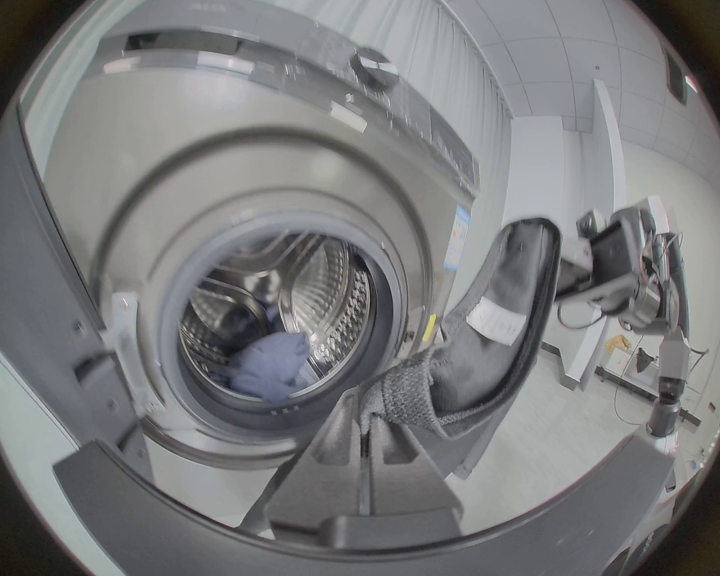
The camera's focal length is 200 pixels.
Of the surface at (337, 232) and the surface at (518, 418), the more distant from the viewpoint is the surface at (518, 418).
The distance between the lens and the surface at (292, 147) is 147 mm.
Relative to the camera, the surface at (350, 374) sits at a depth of 349 mm.
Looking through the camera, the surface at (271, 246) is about 420 mm away.
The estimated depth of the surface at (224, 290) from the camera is 389 mm.
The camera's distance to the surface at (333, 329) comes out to 597 mm.
